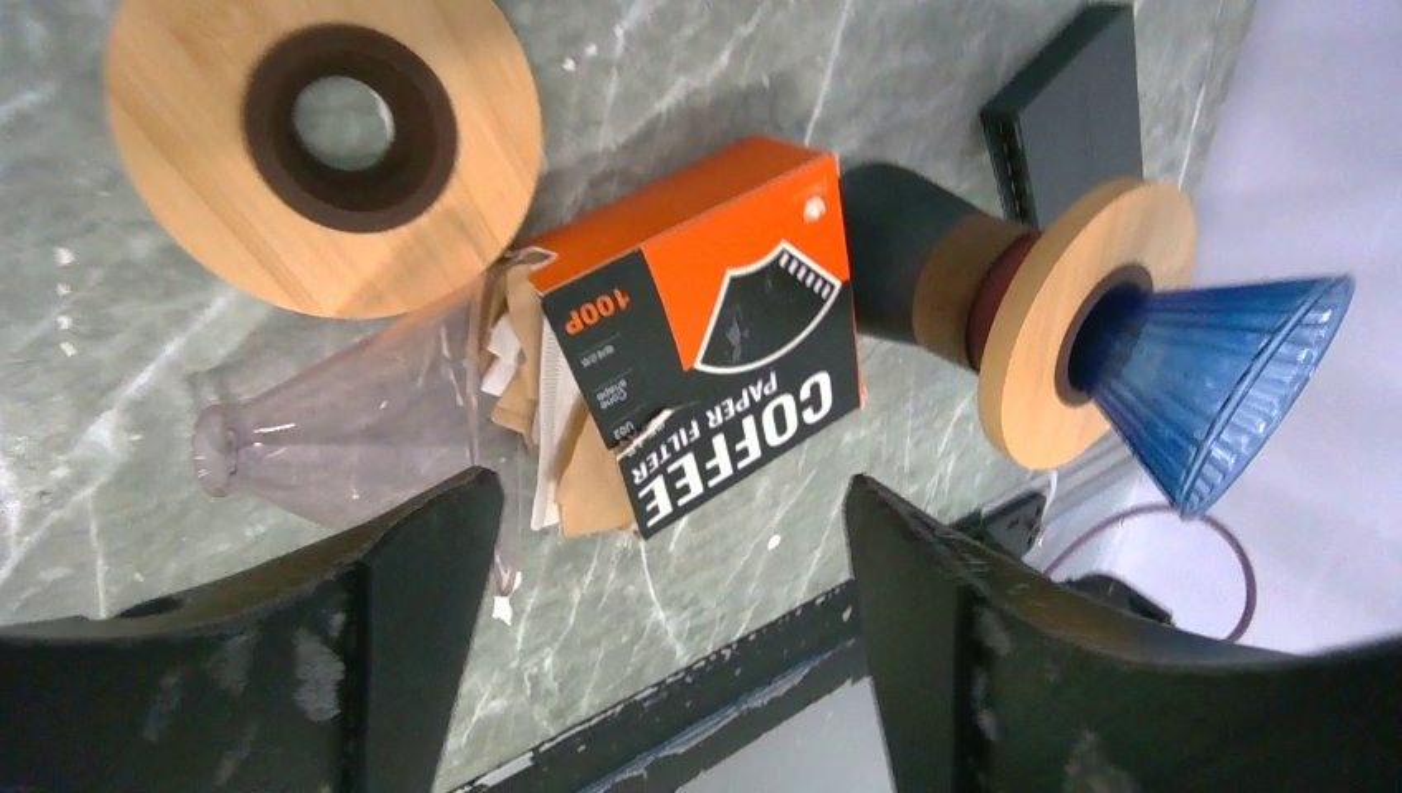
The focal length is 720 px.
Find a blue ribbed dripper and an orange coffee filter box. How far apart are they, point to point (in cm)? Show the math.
Blue ribbed dripper: pixel (1194, 359), depth ≈ 23.0 cm
Orange coffee filter box: pixel (693, 284), depth ≈ 27.2 cm
Offset in the image plane ≈ 16.6 cm
Depth offset = 27.2 − 23.0 = 4.2 cm
Straight-line distance = √(offset in the image plane² + depth offset²) = √(16.6² + 4.2²) = 17.1 cm
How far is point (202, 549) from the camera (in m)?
0.271
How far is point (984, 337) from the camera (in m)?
0.285
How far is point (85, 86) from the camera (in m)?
0.200
